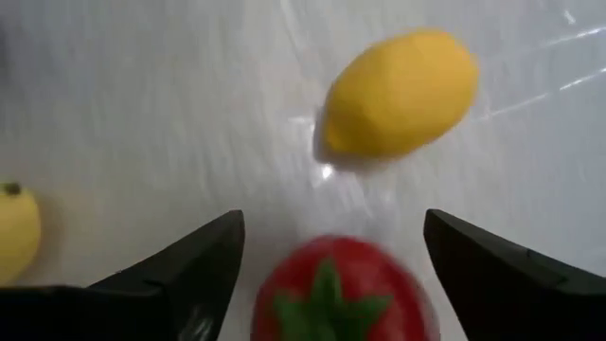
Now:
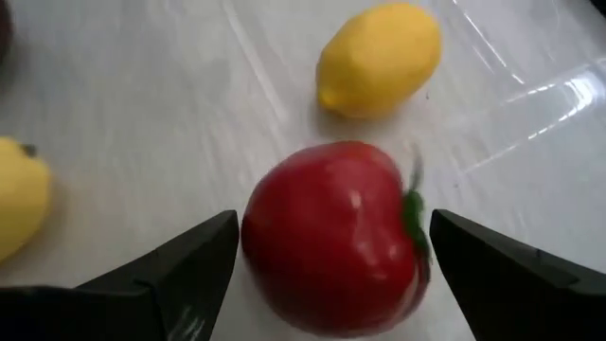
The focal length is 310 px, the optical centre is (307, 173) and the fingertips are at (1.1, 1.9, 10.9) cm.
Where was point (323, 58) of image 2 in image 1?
[332, 92]
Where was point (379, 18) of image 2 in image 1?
[402, 59]
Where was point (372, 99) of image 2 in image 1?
[384, 149]
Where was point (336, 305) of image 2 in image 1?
out of view
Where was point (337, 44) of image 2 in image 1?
[349, 84]
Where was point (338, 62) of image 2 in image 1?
[348, 107]
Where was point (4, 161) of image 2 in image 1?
out of view
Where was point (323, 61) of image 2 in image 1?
[333, 96]
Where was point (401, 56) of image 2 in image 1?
[421, 114]
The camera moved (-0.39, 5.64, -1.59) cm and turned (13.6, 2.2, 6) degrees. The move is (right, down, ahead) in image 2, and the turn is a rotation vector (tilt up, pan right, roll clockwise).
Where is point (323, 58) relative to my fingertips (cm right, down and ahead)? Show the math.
Match in image 1: (332, 92)
Lens distortion: small
Corrected for the turn = (332, 92) rotated by (-13.6, -2.2, -6) degrees = (315, 166)
Disparity in y = 166 - 58 = 108 px
Pixels from centre = 166 - 173 = -7 px
Depth = (focal length * move down - pixels from centre * move ahead) / disparity = (310 * 5.64 - (-7) * (-1.59)) / 108 = (1748.4 - 11.13) / 108 = 1737.27 / 108 = 16.1 cm
Right of the camera = (x - centre x) * depth / focal length = (323 - 307) * 16.1 / 310 = 0.8 cm
Down from the camera = (y - centre y) * depth / focal length = (58 - 173) * 16.1 / 310 = -6.0 cm
Offset = (right, down, depth) - fingertips = (0.8, -6.0, 16.1) - (1.1, 1.9, 10.9) = (-0.3, -7.9, 5.2) cm
Between the fingers? no
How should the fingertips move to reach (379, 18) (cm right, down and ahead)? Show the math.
Match in image 1: (402, 59)
Lens distortion: small
Corrected for the turn = (402, 59) rotated by (-13.6, -2.2, -6) degrees = (376, 130)
Disparity in y = 130 - 18 = 112 px
Pixels from centre = 130 - 173 = -43 px
Depth = (focal length * move down - pixels from centre * move ahead) / disparity = (310 * 5.64 - (-43) * (-1.59)) / 112 = (1748.4 - 68.37) / 112 = 1680.03 / 112 = 15.0 cm
Right of the camera = (x - centre x) * depth / focal length = (379 - 307) * 15.0 / 310 = 3.5 cm
Down from the camera = (y - centre y) * depth / focal length = (18 - 173) * 15.0 / 310 = -7.5 cm
Offset = (right, down, depth) - fingertips = (3.5, -7.5, 15.0) - (1.1, 1.9, 10.9) = (2.4, -9.4, 4.1) cm
Between the fingers? no
